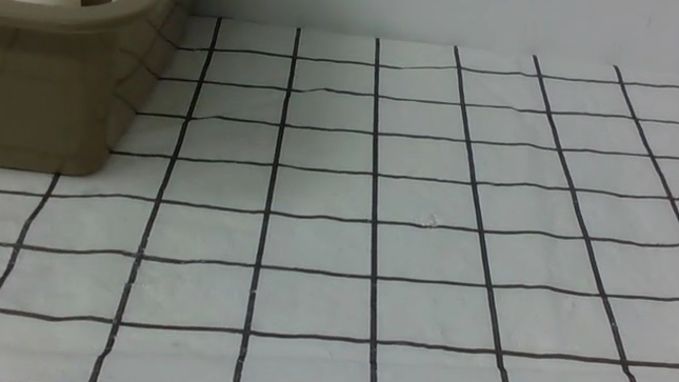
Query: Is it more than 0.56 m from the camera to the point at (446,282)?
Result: no
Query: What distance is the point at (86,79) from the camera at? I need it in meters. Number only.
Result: 0.395
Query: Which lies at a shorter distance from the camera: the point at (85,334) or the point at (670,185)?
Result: point at (85,334)
